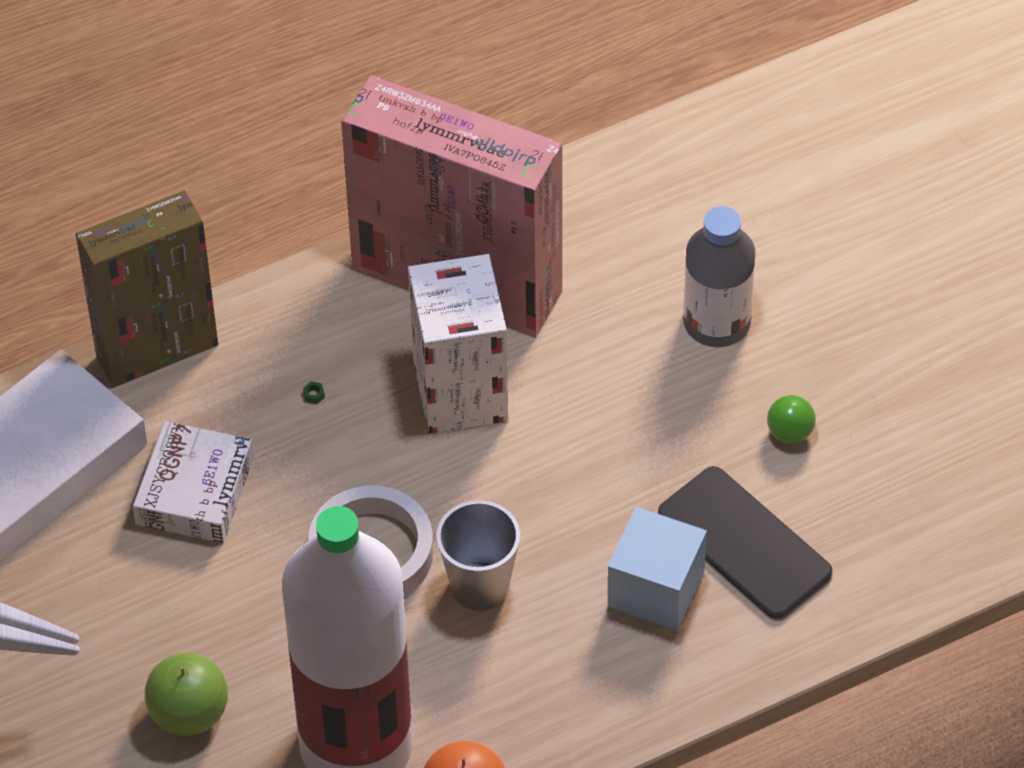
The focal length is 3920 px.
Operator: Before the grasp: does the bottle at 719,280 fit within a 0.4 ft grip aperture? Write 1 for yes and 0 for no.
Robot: 1
